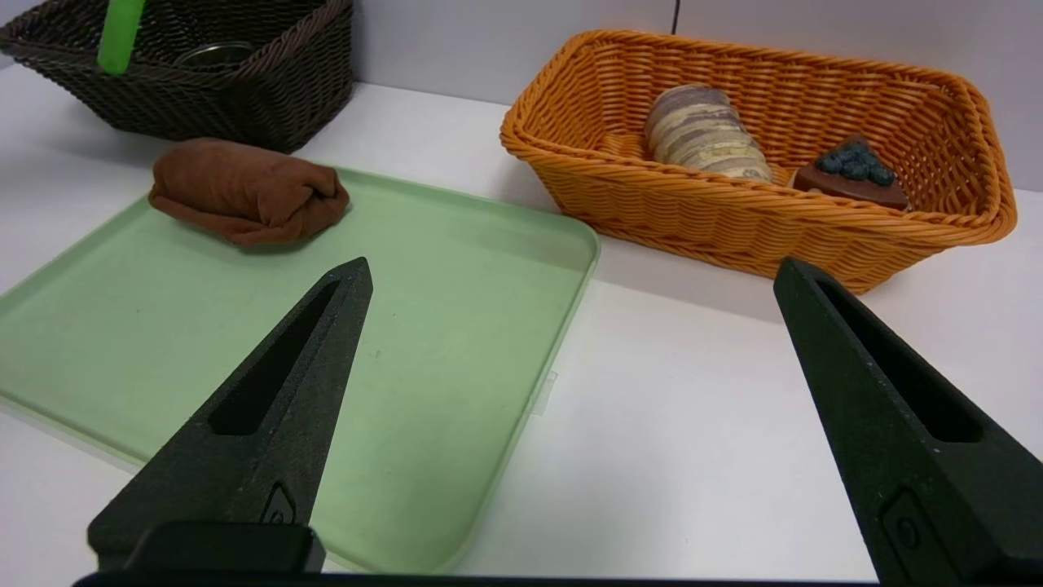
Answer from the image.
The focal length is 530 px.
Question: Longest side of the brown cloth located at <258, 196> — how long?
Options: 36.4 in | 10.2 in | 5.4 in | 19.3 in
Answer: 5.4 in

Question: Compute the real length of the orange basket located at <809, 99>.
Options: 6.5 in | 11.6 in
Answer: 11.6 in

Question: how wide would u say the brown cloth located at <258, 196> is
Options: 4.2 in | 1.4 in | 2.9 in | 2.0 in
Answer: 2.9 in

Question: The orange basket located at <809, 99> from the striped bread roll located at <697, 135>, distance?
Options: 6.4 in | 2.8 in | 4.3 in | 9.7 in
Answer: 4.3 in

